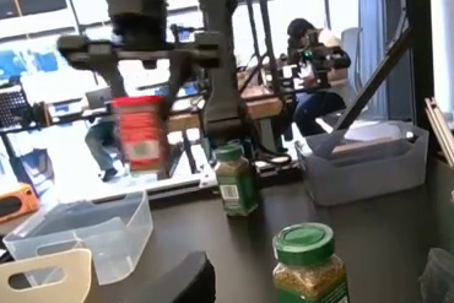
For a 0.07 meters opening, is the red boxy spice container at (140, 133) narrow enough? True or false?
true
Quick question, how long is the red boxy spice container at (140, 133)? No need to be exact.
About 0.08 meters, I think.
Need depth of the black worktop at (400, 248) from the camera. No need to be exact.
Looks like 0.50 meters.
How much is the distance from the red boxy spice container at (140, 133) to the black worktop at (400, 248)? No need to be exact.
~0.34 meters
